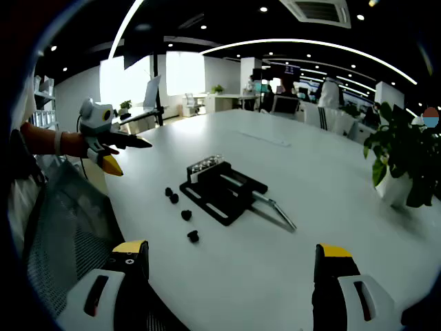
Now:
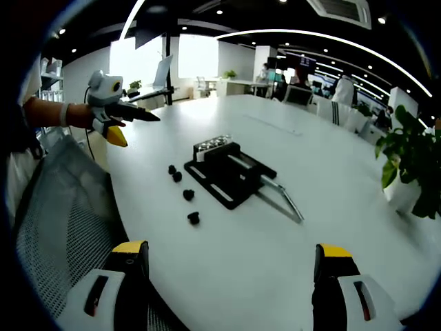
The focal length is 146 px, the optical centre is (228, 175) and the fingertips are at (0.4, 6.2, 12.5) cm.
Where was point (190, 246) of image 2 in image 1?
[192, 262]
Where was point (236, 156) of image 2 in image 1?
[228, 175]
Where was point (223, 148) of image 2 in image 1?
[215, 168]
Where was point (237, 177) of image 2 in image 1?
[230, 194]
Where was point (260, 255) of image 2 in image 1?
[258, 265]
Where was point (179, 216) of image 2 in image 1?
[179, 235]
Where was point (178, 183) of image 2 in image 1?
[175, 204]
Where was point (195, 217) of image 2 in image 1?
[194, 236]
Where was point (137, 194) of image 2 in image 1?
[138, 217]
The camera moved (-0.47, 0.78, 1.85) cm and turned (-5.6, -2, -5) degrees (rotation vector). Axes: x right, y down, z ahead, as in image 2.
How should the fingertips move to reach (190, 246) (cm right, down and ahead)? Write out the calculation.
Same point in image 1: (192, 262)
Lens distortion: too large to triangulate
Depth ≈ 17.7 cm
Right of the camera ≈ -5.1 cm
Down from the camera ≈ 9.6 cm
Offset = (right, down, depth) − fingertips = (-5.1, 9.6, 17.7) − (0.4, 6.2, 12.5) = (-5.5, 3.4, 5.2) cm
Would the fingertips close on that exact spot? no
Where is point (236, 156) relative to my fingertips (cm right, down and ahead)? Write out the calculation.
Same point in image 1: (228, 175)
Lens distortion: small
Without the rotation = (228, 175) rotated by (5.6, 2, 5) degrees = (234, 161)
Parallax in y = 161 − 156 = 5 px, too small to triangulate
Depth ≈ 30.2 cm
Right of the camera ≈ 1.7 cm
Down from the camera ≈ -4.1 cm
Offset = (right, down, depth) − fingertips = (1.7, -4.1, 30.2) − (0.4, 6.2, 12.5) = (1.3, -10.3, 17.7) cm
Would the fingertips close on that exact spot? no
